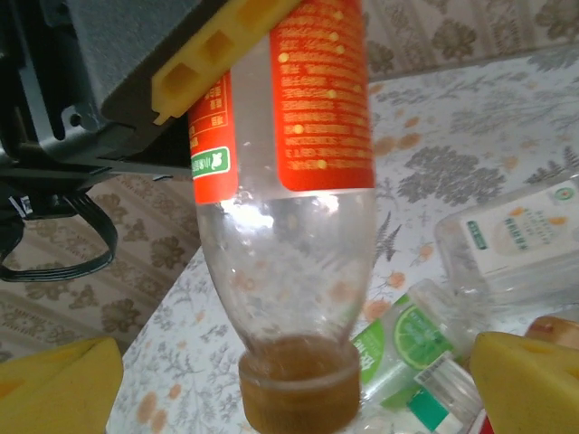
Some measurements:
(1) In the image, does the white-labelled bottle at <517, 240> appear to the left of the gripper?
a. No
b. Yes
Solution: a.
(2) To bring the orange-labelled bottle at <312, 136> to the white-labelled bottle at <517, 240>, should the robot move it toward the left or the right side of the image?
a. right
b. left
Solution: a.
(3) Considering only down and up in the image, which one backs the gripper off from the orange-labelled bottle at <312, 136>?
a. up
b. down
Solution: b.
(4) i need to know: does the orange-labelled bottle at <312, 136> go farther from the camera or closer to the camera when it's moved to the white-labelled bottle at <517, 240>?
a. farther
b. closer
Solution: a.
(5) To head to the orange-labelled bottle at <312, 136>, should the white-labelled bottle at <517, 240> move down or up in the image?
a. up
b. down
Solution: a.
